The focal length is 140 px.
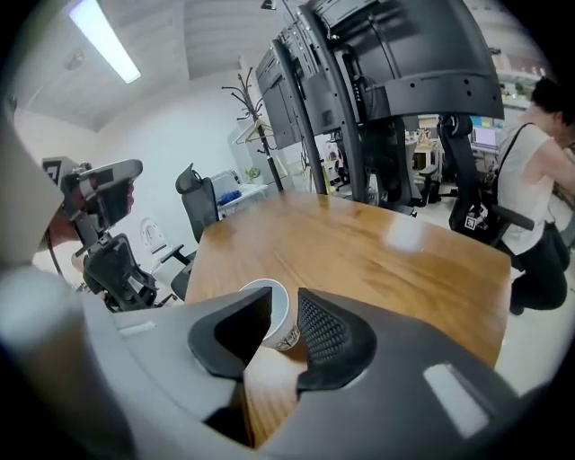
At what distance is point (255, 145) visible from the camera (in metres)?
1.410

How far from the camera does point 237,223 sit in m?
0.610

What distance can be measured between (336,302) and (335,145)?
2054 mm

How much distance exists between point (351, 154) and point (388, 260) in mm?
342

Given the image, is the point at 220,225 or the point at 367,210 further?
the point at 220,225

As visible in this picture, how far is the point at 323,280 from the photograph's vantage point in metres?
0.220

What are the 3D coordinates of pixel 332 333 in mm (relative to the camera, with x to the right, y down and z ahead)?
(26, 61, 62)

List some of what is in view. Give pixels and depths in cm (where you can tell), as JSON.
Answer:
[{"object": "cup", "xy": [272, 317]}, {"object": "tabletop", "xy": [359, 242], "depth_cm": 26.8}]

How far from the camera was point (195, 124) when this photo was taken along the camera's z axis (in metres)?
1.494

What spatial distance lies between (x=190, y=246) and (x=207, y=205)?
1.480 m

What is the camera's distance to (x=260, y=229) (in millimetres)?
474

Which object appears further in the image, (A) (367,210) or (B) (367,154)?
(B) (367,154)

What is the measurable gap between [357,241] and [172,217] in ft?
7.660

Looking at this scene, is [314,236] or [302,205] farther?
[302,205]

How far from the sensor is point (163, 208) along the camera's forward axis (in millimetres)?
1579

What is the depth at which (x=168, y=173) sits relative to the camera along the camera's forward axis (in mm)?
1515

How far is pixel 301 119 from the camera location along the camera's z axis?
45.8 cm

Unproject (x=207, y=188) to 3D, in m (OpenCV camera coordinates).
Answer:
(-0.522, -0.246, 0.796)
